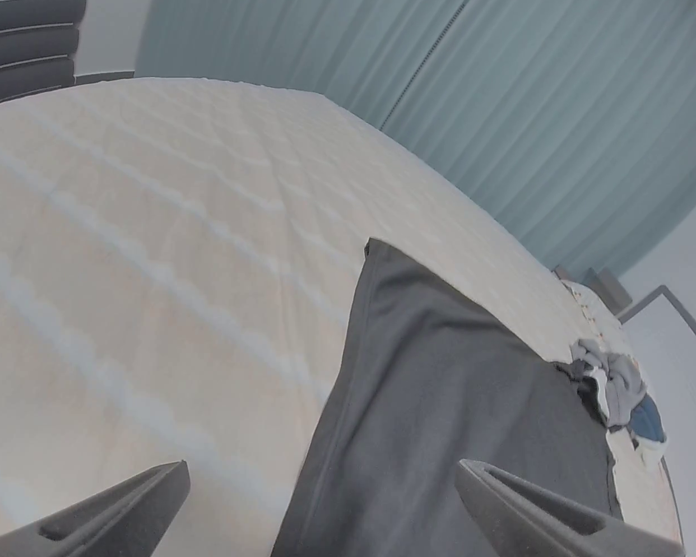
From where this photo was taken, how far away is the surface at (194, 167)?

around 11.3 in

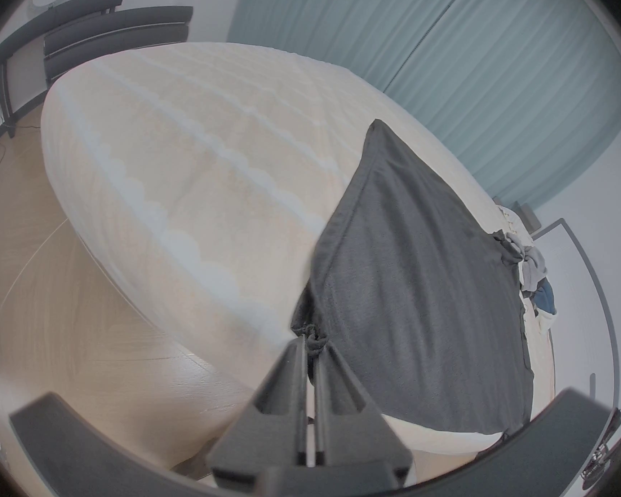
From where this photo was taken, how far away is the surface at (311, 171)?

around 6.6 in

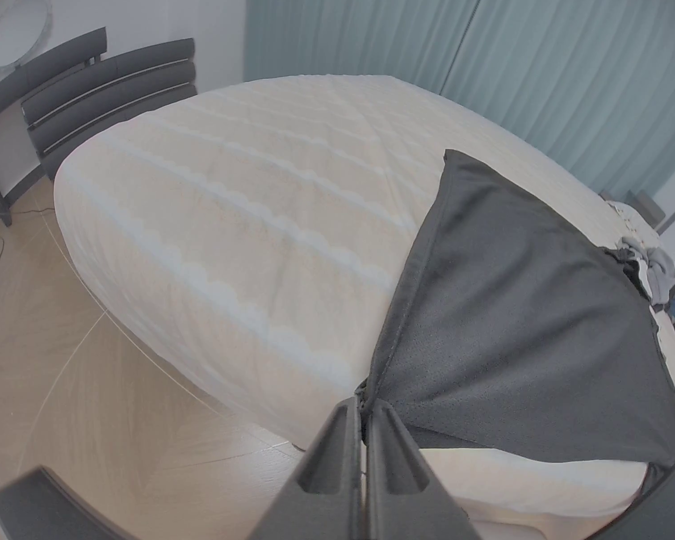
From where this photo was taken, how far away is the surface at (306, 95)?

around 18.0 in

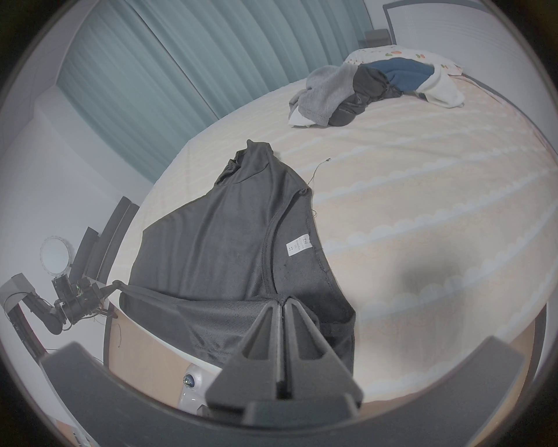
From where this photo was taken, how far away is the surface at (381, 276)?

around 5.0 in

